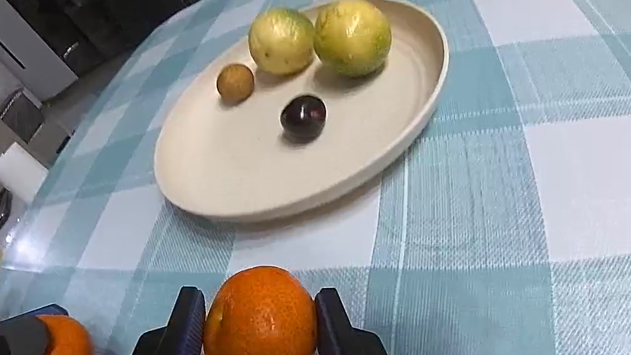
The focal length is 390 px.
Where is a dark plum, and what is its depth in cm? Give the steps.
Location: (303, 118)
Opposite edges: (302, 95), (302, 141)
Apparent size = 141 − 95 = 46 px
Real size ≈ 2.6 cm
Depth = focal length × real size / apparent size = 390 × 2.6 / 46 = 22.0 cm
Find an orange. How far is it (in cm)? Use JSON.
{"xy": [262, 315], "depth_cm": 10.9}
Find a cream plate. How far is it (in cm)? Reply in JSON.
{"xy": [227, 163], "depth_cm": 24.7}
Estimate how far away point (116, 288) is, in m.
0.24
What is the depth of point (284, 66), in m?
0.26
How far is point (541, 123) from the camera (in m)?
0.15
